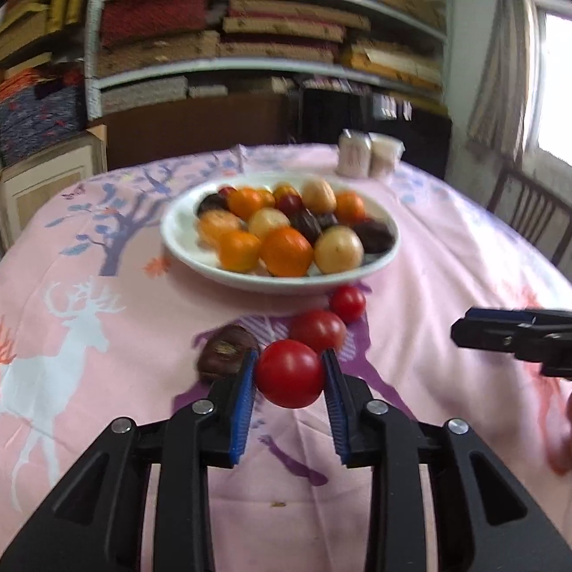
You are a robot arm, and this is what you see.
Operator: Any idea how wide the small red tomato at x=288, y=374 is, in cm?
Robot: About 2.9 centimeters
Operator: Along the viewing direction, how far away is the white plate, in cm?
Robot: About 26.3 centimeters
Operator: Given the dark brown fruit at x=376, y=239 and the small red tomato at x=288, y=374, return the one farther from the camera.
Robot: The dark brown fruit
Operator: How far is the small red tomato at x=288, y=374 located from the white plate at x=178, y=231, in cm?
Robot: About 21.9 centimeters
